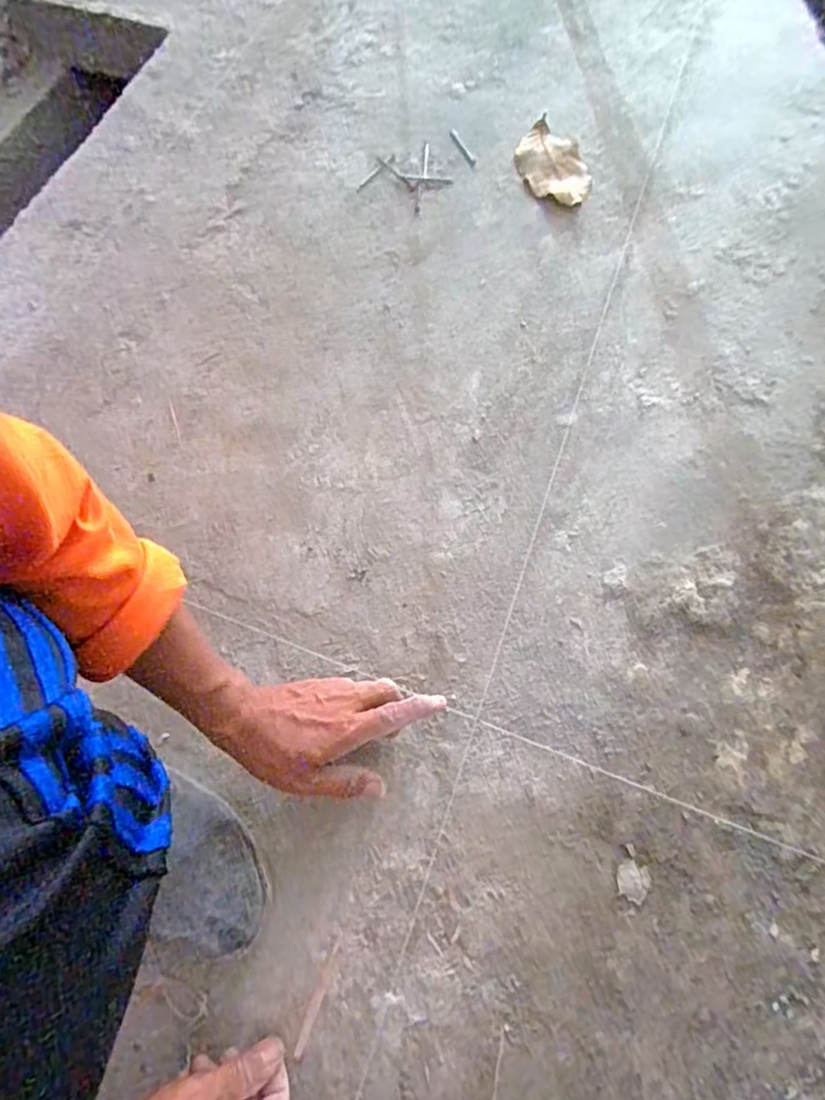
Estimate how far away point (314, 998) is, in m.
0.471
